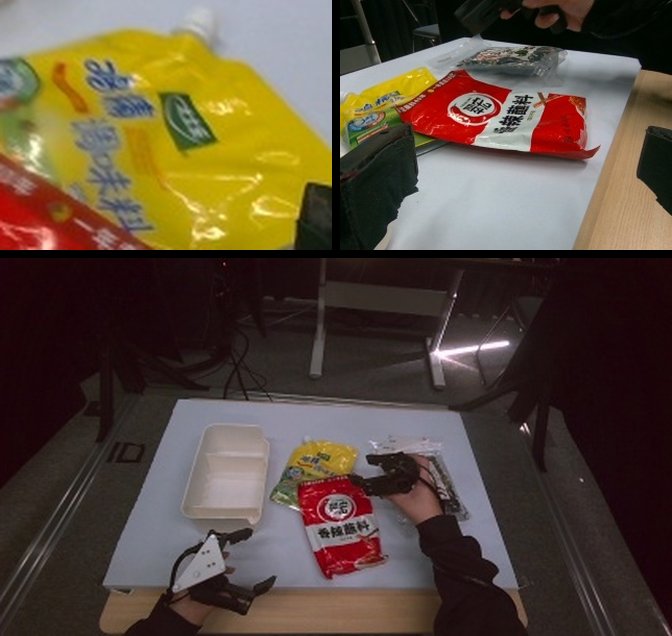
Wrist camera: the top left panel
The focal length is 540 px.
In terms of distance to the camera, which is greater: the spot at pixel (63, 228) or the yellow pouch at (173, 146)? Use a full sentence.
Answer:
Depth comparison of the spot at pixel (63, 228) and the yellow pouch at (173, 146): the farther is the yellow pouch at (173, 146).
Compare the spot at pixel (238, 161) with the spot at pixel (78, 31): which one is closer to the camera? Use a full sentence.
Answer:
Of the spot at pixel (238, 161) and the spot at pixel (78, 31), the lower depth value goes to the spot at pixel (238, 161).
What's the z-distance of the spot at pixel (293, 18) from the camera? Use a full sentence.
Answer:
The z-distance from the camera to the spot at pixel (293, 18) is 33.3 cm.
